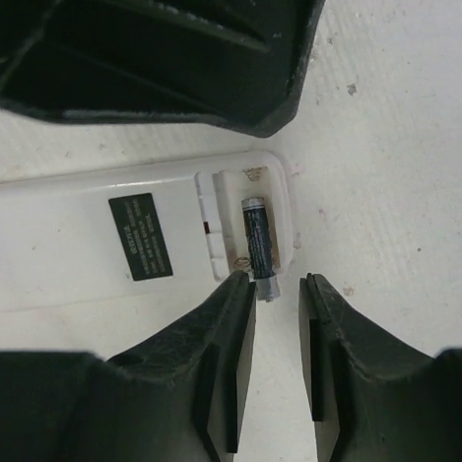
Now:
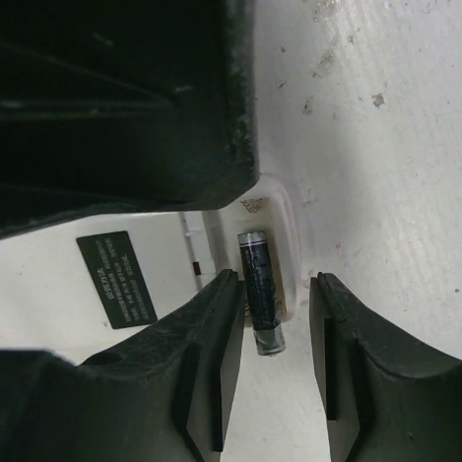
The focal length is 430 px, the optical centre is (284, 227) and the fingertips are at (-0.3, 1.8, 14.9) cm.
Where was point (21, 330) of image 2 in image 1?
[55, 282]
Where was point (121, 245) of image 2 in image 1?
[145, 205]
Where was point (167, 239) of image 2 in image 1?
[184, 200]
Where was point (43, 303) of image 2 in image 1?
[76, 258]
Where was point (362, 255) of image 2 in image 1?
[341, 219]
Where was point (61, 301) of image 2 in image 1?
[91, 256]
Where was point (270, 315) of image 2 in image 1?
[267, 266]
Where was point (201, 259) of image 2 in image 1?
[210, 219]
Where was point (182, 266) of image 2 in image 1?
[195, 225]
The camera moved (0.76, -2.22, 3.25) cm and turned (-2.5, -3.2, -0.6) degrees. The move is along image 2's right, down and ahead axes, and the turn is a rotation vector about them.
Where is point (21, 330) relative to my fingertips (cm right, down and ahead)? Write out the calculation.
In image 1: (55, 282)
Lens distortion: small
With the camera's turn undone = (55, 282) rotated by (2.5, 3.2, 0.6) degrees = (85, 260)
Disparity in y = 260 - 330 = -70 px
Pixels from centre = 260 - 227 = 33 px
Depth = (focal length * move down - pixels from centre * move ahead) / disparity = (430 * (-2.22) - 33 * 3.25) / (-70) = (-954.6 - 107.25) / (-70) = -1061.85 / (-70) = 15.2 cm
Right of the camera ≈ -9.5 cm
Down from the camera ≈ 3.7 cm
Offset = (right, down, depth) - fingertips = (-9.5, 3.7, 15.2) - (-0.3, 1.8, 14.9) = (-9.2, 1.9, 0.3) cm
Is that point where the fingertips would close? no
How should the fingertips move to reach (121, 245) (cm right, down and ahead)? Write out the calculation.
In image 1: (145, 205)
Lens distortion: small
With the camera's turn undone = (145, 205) rotated by (2.5, 3.2, 0.6) degrees = (171, 185)
Disparity in y = 185 - 245 = -60 px
Pixels from centre = 185 - 227 = -42 px
Depth = (focal length * move down - pixels from centre * move ahead) / disparity = (430 * (-2.22) - (-42) * 3.25) / (-60) = (-954.6 - (-136.5)) / (-60) = -818.1 / (-60) = 13.6 cm
Right of the camera = (x - centre x) * depth / focal length = (121 - 284) * 13.6 / 430 = -5.2 cm
Down from the camera = (y - centre y) * depth / focal length = (245 - 227) * 13.6 / 430 = 0.6 cm
Offset = (right, down, depth) - fingertips = (-5.2, 0.6, 13.6) - (-0.3, 1.8, 14.9) = (-4.9, -1.2, -1.3) cm
Is that point where the fingertips would close? maybe
